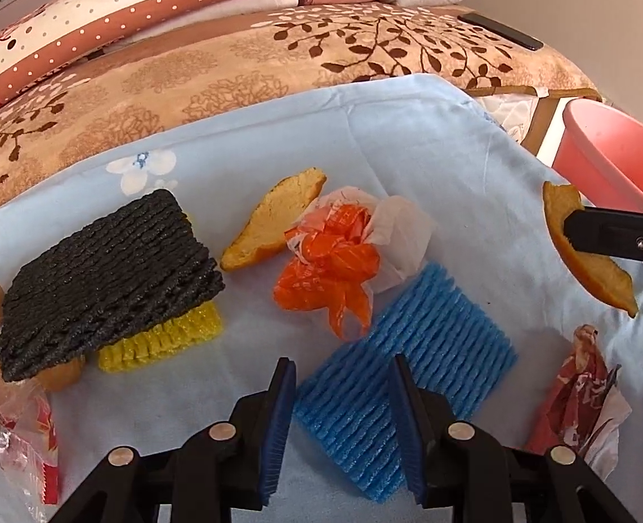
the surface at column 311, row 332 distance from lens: 14.4 cm.
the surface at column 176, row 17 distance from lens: 38.1 cm.
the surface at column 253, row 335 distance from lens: 14.2 cm.
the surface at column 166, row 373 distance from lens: 13.0 cm.
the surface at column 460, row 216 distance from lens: 18.9 cm.
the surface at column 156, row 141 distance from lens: 21.1 cm.
